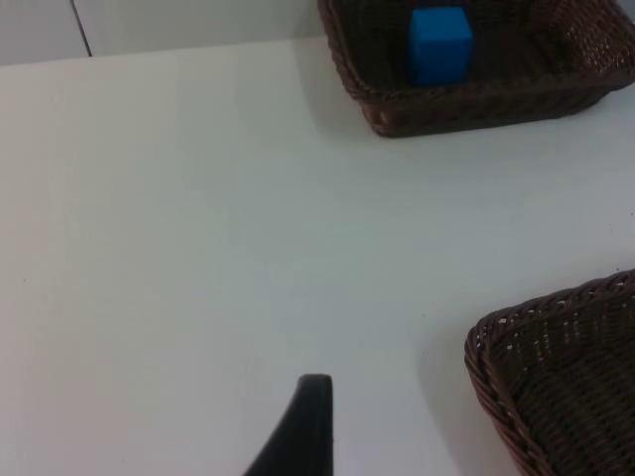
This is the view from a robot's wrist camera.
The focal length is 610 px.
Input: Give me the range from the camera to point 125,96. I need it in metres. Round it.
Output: Approximately 0.62 metres.
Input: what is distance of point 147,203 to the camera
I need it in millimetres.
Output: Approximately 538 millimetres.
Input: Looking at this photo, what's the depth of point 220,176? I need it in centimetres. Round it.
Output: Approximately 56 centimetres.
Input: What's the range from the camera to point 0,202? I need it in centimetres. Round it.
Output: Approximately 54 centimetres.
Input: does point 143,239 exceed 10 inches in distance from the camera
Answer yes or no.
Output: Yes.
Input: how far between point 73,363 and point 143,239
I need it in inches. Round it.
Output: Approximately 5 inches.
